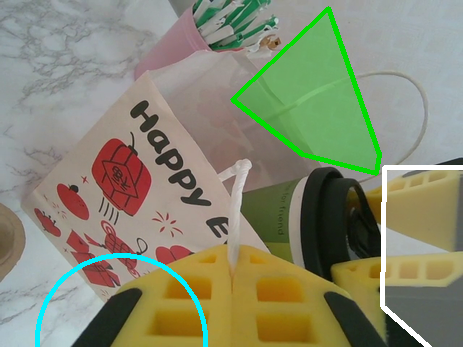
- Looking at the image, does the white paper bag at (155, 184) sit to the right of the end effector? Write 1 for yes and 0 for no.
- 0
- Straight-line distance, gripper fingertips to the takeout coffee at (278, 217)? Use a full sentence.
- The Euclidean distance from the gripper fingertips to the takeout coffee at (278, 217) is 85 millimeters.
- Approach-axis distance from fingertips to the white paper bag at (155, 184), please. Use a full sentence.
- The white paper bag at (155, 184) lies ahead of the gripper tips, along the gripper axis, by 75 millimeters.
